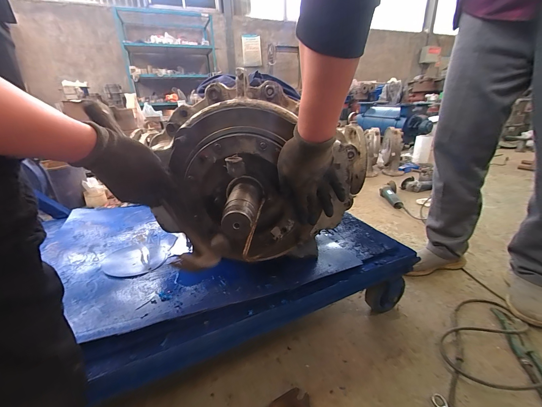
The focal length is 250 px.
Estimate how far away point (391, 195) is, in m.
1.502
